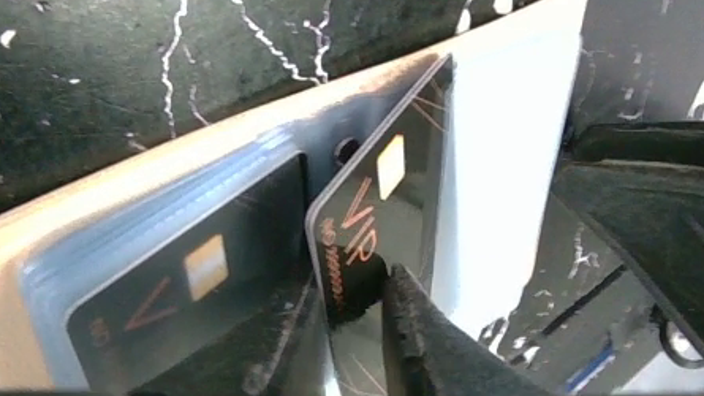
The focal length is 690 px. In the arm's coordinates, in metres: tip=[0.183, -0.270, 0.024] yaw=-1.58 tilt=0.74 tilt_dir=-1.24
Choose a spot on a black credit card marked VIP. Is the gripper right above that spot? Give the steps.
Black credit card marked VIP: pixel (399, 184)
Where the gripper would land: (348, 270)
Offset right in the picture ≈ 0.014 m
Offset up in the picture ≈ 0.017 m
Picture right, in the arm's axes = (cos(yaw), sin(yaw)) = (cos(-1.58), sin(-1.58)) = (-0.009, -1.000)
Picture up, in the arm's axes = (-sin(yaw), cos(yaw)) = (1.000, -0.009)
Move = offset right · picture right + offset up · picture up = 0.014 · (-0.009, -1.000) + 0.017 · (1.000, -0.009) = (0.017, -0.014) m
Target = tip + move = (0.183, -0.270) + (0.017, -0.014) = (0.200, -0.284) m
Length of the move = √(0.017² + (-0.014)²) = 0.022 m
Lined up (within 0.02 m)? 0.022 ≥ 0.02, so no
